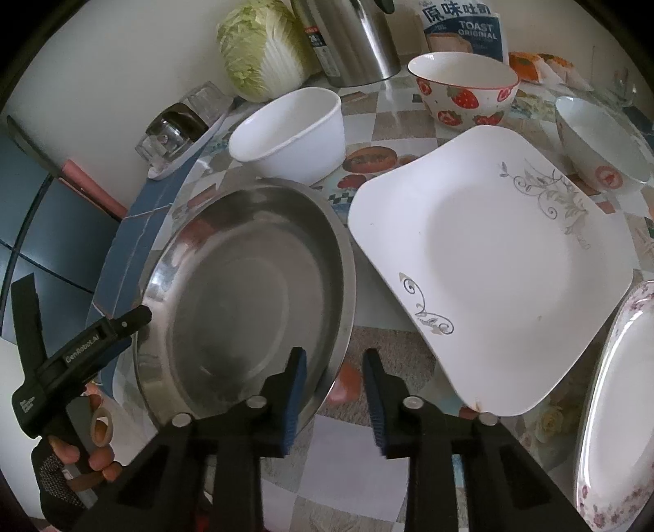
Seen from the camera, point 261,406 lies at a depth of 3 inches.
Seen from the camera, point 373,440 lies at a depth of 5 inches.
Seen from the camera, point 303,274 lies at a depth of 7 inches.
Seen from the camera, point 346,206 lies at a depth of 8 inches.
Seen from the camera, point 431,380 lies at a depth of 5 inches.
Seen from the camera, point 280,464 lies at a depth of 5 inches.
